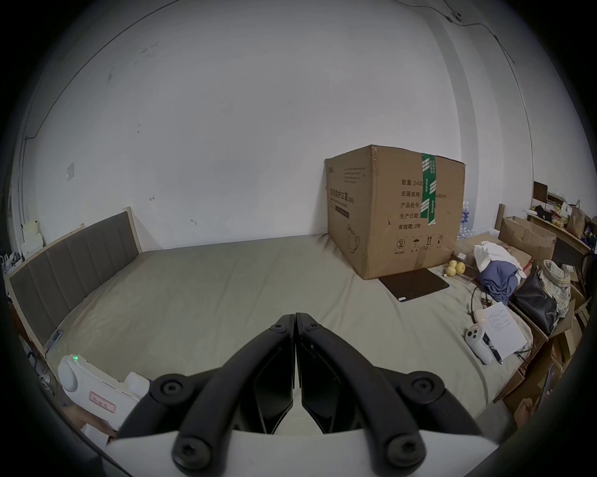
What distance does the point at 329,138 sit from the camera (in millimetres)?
1010

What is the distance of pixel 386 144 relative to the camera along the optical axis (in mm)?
1049

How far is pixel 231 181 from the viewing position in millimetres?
1035

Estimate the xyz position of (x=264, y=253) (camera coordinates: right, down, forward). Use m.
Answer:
(-0.186, 0.076, 0.936)

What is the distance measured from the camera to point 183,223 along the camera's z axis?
42.38 inches

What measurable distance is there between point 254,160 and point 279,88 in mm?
519

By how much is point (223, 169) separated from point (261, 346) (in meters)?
1.15

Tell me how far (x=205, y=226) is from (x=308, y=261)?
76.3cm

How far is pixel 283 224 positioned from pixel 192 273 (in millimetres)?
650

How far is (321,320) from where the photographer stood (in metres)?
0.47

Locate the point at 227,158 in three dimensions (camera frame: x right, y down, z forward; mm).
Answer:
(-450, -509, 978)

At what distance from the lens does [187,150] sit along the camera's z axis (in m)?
0.92

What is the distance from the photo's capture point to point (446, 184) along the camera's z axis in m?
0.54

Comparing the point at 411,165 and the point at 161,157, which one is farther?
the point at 161,157

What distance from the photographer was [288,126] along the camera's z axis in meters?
0.96

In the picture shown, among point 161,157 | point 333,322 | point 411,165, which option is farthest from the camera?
point 161,157

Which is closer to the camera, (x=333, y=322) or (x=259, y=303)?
(x=333, y=322)

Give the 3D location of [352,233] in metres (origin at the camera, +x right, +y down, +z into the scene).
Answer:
(0.234, -0.022, 0.752)

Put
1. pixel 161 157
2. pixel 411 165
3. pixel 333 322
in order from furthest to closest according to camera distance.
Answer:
pixel 161 157, pixel 411 165, pixel 333 322

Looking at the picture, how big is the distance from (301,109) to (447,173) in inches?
35.45

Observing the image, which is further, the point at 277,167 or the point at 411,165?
the point at 277,167

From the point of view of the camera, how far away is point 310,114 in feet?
3.08

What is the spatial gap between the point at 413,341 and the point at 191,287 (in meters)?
0.81
